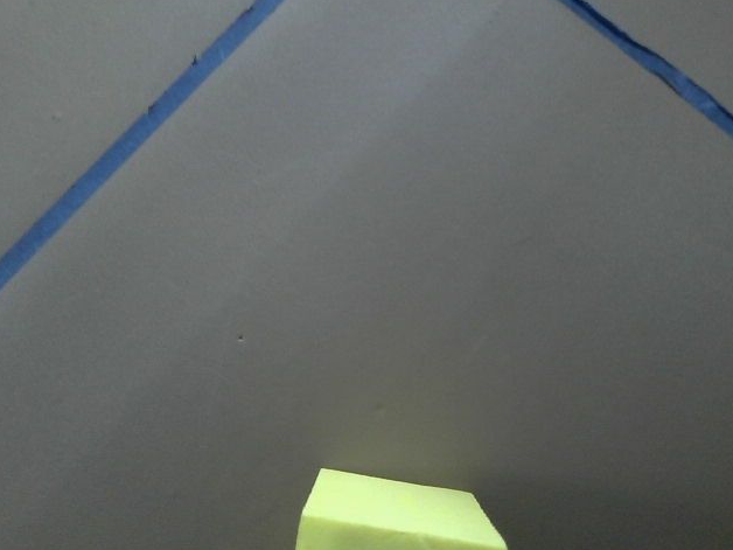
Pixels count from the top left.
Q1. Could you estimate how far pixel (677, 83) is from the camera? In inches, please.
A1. It's 9.4 in away.

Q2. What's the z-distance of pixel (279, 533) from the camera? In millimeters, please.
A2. Pixel (279, 533) sits about 216 mm away.

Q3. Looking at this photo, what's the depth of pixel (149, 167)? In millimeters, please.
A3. That's 236 mm.

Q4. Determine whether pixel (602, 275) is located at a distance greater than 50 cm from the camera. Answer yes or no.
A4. no

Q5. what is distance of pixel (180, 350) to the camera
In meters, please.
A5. Depth: 0.225 m.

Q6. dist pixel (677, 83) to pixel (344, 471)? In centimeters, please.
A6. Best guess: 22.1 cm.

